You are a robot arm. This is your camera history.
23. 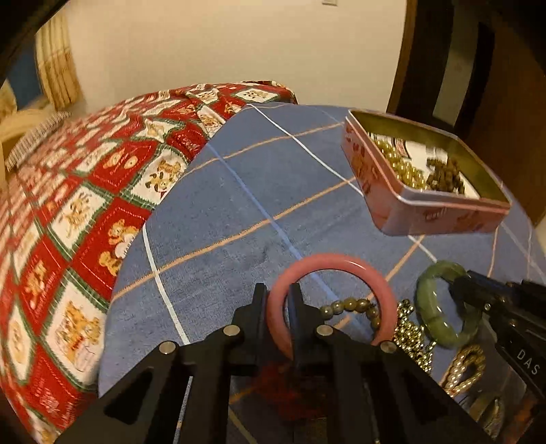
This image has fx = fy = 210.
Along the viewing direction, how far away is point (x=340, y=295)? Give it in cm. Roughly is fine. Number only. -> 12
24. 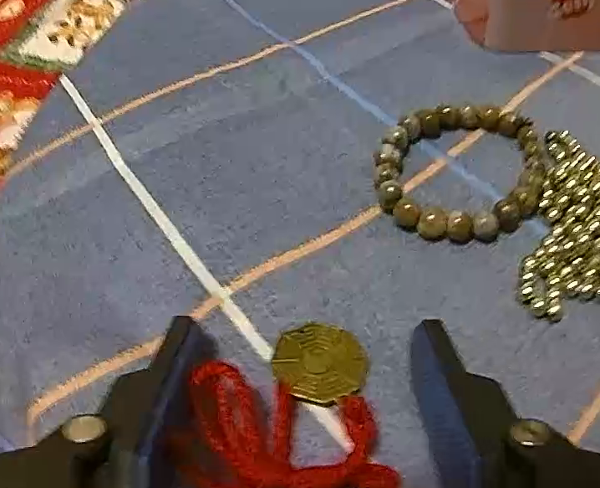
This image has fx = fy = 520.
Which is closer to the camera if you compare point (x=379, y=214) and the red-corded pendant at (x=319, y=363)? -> red-corded pendant at (x=319, y=363)
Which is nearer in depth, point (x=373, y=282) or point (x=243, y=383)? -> point (x=243, y=383)
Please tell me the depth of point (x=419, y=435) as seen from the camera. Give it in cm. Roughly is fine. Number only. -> 11
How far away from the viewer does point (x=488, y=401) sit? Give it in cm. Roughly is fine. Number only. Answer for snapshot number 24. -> 9
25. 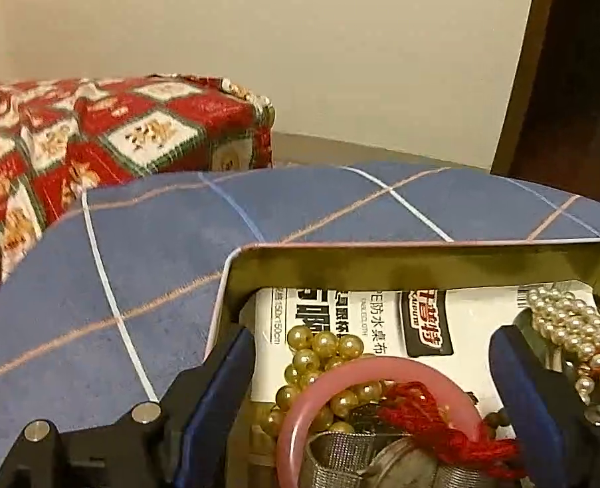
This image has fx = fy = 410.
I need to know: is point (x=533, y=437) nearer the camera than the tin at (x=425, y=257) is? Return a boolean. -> True
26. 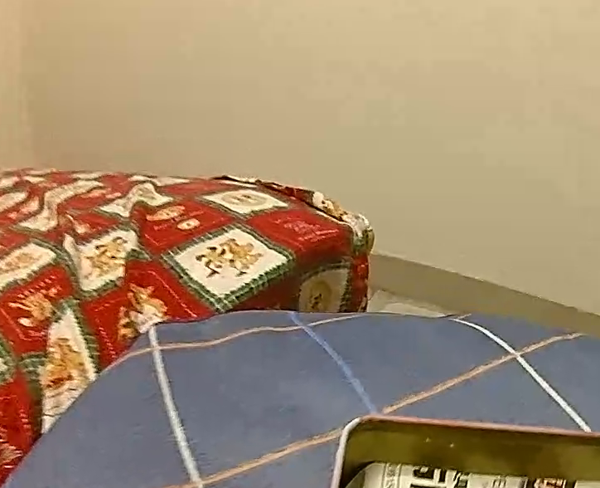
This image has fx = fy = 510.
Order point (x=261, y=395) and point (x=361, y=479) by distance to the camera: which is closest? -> point (x=361, y=479)
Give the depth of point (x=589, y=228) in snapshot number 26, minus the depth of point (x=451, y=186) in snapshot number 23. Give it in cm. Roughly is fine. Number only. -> 97
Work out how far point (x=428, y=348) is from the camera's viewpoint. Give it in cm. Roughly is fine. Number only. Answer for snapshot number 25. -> 18
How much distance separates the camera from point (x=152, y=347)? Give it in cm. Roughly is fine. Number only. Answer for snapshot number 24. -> 12
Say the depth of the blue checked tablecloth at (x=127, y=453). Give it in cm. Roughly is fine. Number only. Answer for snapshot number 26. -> 21
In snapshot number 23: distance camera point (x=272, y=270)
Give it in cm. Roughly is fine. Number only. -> 13
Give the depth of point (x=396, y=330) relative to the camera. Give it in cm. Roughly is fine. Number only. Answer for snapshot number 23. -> 11
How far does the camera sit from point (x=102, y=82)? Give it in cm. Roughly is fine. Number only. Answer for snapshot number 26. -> 170
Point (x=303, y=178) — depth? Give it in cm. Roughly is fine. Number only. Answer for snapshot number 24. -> 16
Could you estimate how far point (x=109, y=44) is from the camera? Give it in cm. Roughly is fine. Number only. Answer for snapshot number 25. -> 138
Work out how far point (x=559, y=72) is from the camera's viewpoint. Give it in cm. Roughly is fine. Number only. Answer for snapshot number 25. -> 221
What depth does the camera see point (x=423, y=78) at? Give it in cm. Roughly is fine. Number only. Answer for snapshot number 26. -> 122
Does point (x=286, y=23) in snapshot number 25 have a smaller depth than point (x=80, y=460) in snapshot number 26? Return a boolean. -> False
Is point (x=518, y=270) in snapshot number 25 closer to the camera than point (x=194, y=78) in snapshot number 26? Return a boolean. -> True
